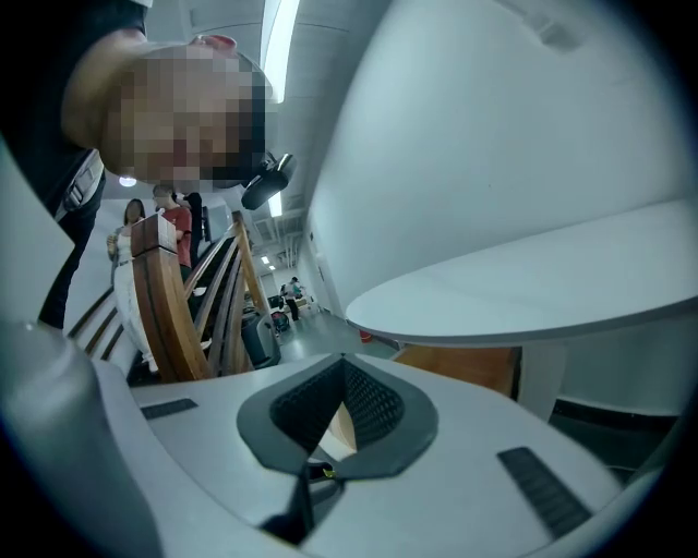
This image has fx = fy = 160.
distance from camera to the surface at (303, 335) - 287 centimeters.
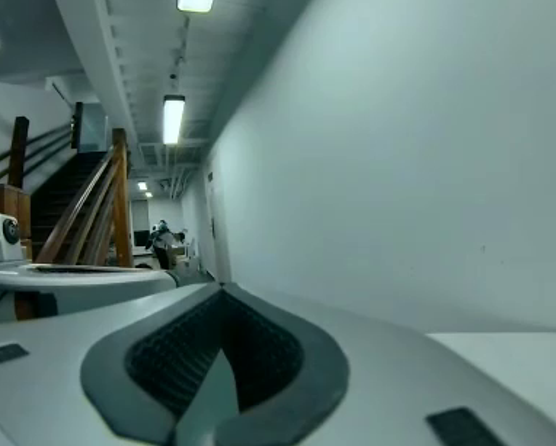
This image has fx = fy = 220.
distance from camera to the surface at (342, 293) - 108 centimeters.
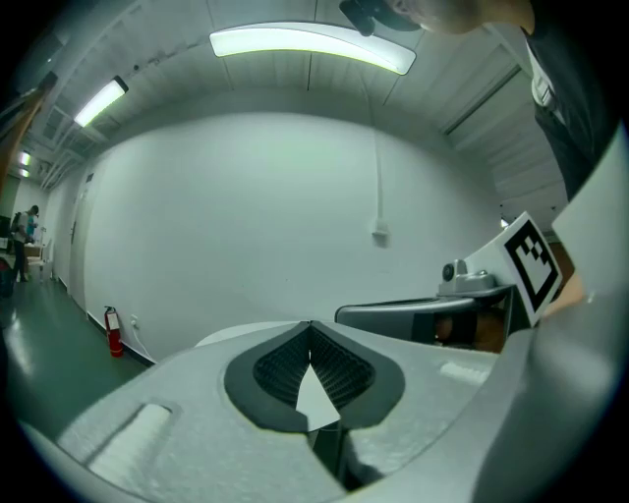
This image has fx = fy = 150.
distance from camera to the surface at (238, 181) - 82 centimeters.
